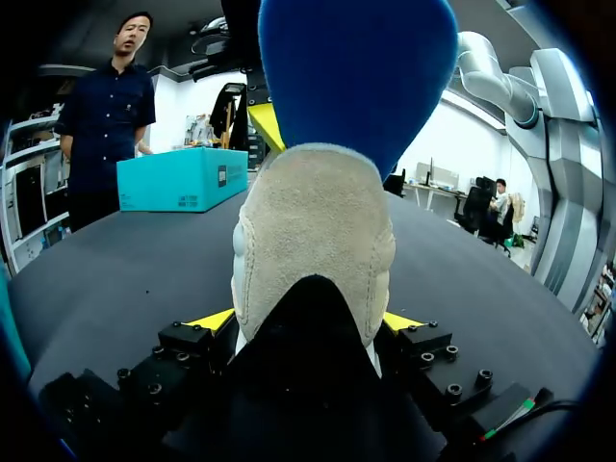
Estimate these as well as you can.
1. Camera distance of the spot at [225, 328]?
a) 4.9cm b) 3.1cm c) 7.8cm d) 1.9cm
c)
2. Camera distance of the spot at [264, 313]?
a) 1.4cm b) 3.1cm c) 6.7cm
c)
3. Camera distance of the spot at [331, 272]?
a) 6.4cm b) 3.9cm
a)
4. Camera distance of the spot at [441, 184]?
a) 296.9cm b) 144.0cm
a)
5. Camera distance of the spot at [411, 215]?
a) 91.2cm b) 52.2cm c) 159.3cm
b)
6. Camera distance of the spot at [225, 103]?
a) 111.6cm b) 330.2cm c) 191.9cm
c)
